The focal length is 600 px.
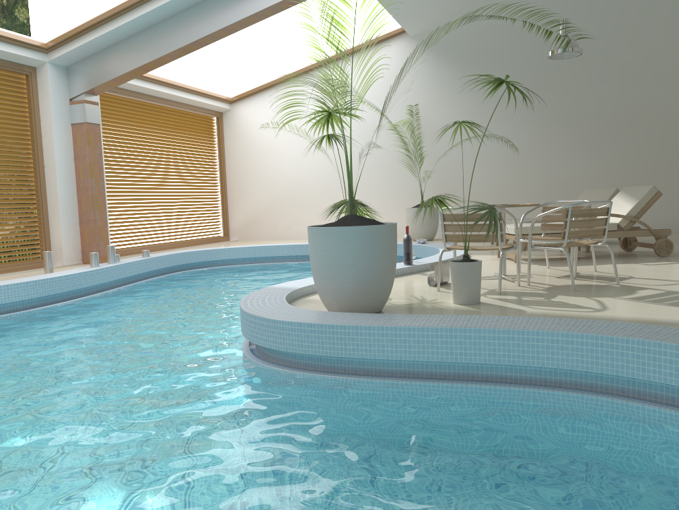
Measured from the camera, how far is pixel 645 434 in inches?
103

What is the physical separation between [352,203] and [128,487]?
2581mm

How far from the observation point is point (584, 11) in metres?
11.2

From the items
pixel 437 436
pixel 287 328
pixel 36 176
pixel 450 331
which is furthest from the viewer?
pixel 36 176

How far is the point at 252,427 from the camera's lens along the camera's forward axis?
290 cm

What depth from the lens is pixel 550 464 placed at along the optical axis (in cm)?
237

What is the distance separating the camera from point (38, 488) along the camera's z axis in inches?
92.2

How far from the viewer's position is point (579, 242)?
538 centimetres

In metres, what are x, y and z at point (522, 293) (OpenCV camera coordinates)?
(1.51, 0.32, 4.94)

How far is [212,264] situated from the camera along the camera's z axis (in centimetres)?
1070

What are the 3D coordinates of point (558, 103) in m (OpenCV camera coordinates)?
(4.22, -2.91, 11.47)

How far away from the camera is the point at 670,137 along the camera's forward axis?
10.9 metres

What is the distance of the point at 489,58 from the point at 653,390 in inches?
394

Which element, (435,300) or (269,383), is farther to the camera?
(435,300)

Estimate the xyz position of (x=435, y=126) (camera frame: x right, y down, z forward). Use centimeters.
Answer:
(197, -264, 1231)

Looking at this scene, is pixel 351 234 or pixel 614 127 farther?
pixel 614 127

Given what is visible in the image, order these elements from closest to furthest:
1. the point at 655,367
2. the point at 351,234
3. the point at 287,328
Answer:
1. the point at 655,367
2. the point at 287,328
3. the point at 351,234

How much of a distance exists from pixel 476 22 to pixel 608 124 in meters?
3.25

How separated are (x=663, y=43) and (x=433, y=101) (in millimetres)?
4235

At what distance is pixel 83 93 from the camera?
30.1ft

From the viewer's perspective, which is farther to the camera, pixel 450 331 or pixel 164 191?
pixel 164 191

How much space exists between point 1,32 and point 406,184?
7687 millimetres

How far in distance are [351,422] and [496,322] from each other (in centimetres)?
111
